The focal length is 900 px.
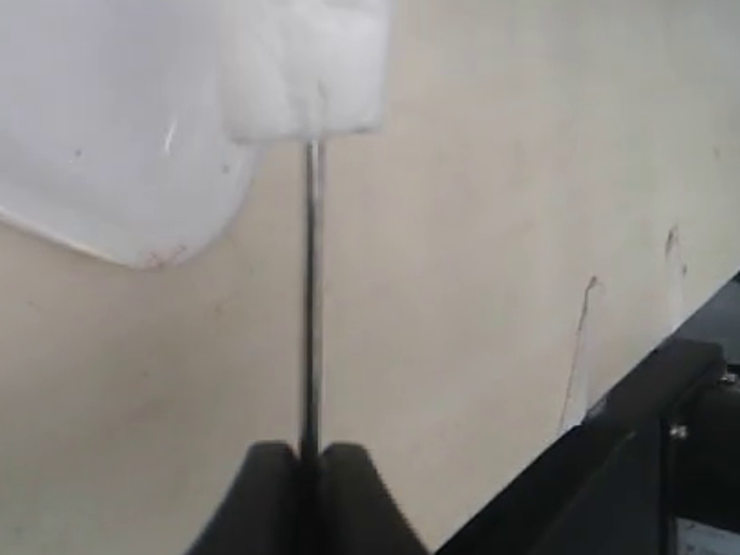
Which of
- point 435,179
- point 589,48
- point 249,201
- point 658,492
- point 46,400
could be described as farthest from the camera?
point 658,492

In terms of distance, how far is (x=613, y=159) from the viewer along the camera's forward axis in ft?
1.35

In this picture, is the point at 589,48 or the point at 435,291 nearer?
the point at 435,291

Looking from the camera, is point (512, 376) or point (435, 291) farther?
point (512, 376)

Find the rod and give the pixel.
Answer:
[307, 291]

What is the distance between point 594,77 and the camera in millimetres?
388

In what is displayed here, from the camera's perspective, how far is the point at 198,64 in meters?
0.20

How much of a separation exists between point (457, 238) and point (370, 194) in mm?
54

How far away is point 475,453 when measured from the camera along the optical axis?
32.7 cm

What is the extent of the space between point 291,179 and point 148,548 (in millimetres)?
97

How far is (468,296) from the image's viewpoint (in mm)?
315

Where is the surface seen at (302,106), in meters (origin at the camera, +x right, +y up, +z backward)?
(-0.007, 0.018, -0.096)

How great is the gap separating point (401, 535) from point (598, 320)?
334 millimetres

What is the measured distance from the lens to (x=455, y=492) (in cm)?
31.6

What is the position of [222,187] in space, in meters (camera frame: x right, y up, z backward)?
(-0.034, 0.021, -0.206)

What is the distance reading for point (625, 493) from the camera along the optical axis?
0.41 m

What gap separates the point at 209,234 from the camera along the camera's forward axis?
20.3cm

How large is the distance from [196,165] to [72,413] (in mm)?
61
